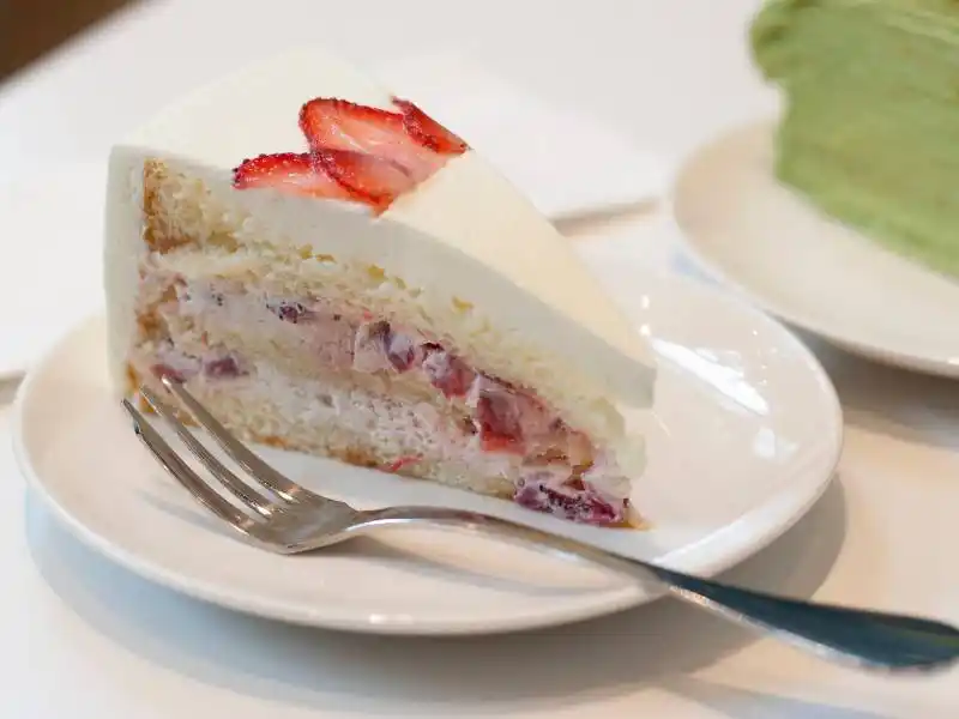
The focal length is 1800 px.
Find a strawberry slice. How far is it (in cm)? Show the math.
Pixel: (366, 134)
Edge pixels: (300, 110), (442, 163)
Apparent size = sqrt((442 - 300)^2 + (163 - 110)^2) = 152 px
Actual size: about 3.3 cm
Depth = focal length * actual size / apparent size = 1800 * 3.3 / 152 = 39.1 cm
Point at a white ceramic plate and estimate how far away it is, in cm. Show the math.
Pixel: (433, 580)
Edge pixels: (67, 520), (840, 442)
Apparent size = sqrt((840 - 67)^2 + (520 - 442)^2) = 777 px
Actual size: about 15.7 cm
Depth = focal length * actual size / apparent size = 1800 * 15.7 / 777 = 36.4 cm
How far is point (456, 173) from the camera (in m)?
0.388
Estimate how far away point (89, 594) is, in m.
0.350
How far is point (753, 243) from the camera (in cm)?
47.3
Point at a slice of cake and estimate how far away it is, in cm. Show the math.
Pixel: (369, 291)
Edge pixels: (115, 147), (643, 449)
Apparent size = sqrt((643 - 115)^2 + (449 - 147)^2) = 608 px
Actual size: about 13.1 cm
Depth = focal length * actual size / apparent size = 1800 * 13.1 / 608 = 38.8 cm
